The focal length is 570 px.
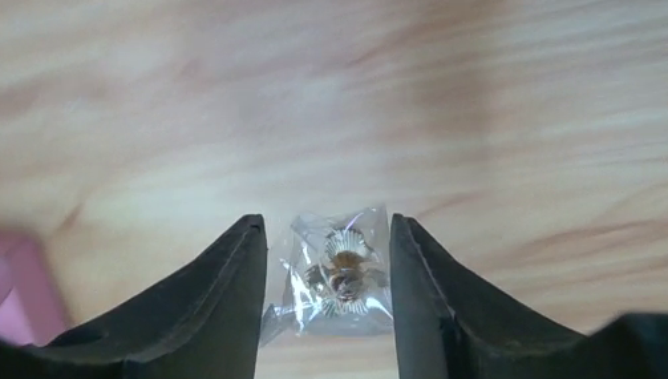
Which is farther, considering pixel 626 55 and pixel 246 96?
pixel 246 96

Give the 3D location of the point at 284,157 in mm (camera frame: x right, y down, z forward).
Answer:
(-20, -13, 232)

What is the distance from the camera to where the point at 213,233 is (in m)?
0.259

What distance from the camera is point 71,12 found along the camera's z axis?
22.5cm

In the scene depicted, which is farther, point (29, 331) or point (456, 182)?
point (29, 331)

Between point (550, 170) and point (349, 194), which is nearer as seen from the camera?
point (550, 170)

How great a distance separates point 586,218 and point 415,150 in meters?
0.068

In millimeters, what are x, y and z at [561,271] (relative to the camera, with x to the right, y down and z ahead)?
(89, 32, 225)

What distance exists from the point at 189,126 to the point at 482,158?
119mm

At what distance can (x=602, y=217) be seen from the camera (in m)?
0.211

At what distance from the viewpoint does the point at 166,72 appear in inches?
8.93

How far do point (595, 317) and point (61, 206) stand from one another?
0.245 m

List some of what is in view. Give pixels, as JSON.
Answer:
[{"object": "small clear plastic packet", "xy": [337, 271]}]

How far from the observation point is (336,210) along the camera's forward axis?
23.8 cm

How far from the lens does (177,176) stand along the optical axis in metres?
0.250

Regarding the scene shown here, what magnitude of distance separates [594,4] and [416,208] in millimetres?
97

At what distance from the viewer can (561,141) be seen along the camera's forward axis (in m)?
0.202

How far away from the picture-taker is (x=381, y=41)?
0.200 m
